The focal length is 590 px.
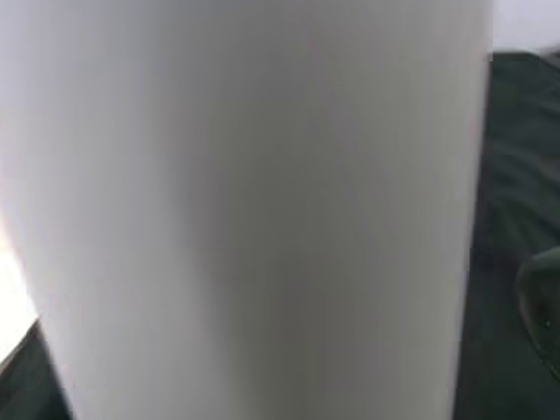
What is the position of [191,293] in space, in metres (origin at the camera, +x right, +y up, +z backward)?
(-0.008, -0.007, -0.052)

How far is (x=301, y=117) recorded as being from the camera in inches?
1.79

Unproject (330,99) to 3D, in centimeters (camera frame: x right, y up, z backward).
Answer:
(0.4, 0.9, -4.6)

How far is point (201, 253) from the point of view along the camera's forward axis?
0.051m

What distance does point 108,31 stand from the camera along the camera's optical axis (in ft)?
0.138

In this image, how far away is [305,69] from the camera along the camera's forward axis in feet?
0.144

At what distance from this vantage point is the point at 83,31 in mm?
47

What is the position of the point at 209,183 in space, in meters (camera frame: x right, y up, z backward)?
(-0.006, 0.002, -0.048)

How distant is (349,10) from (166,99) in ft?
0.050

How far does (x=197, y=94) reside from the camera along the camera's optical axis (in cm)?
4.5

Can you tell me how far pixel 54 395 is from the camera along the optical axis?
0.066 metres

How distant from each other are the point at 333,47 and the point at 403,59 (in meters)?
0.014

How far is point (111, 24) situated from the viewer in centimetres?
4.2

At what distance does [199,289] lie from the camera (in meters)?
0.052

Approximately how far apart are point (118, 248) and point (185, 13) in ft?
0.068
